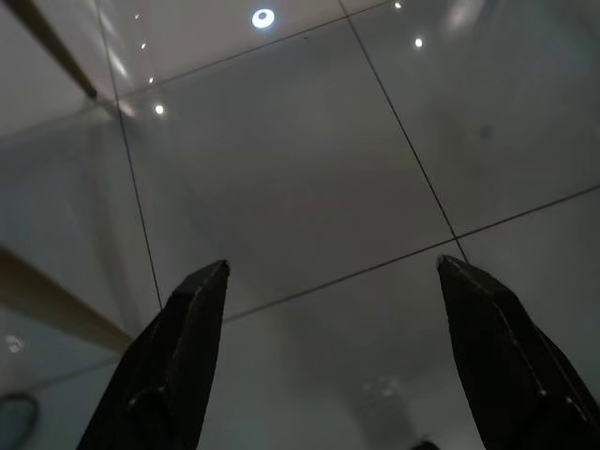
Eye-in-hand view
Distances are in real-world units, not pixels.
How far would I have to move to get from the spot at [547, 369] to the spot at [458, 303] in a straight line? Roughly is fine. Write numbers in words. three centimetres
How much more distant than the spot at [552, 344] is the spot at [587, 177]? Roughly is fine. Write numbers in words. seventy-one centimetres
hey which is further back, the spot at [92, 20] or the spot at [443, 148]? the spot at [92, 20]
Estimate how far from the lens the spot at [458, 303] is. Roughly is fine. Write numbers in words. ten centimetres
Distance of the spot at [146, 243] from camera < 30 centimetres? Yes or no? no
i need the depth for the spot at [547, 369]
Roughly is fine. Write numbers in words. seven centimetres
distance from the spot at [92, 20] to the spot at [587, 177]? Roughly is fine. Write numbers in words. one hundred twenty-eight centimetres
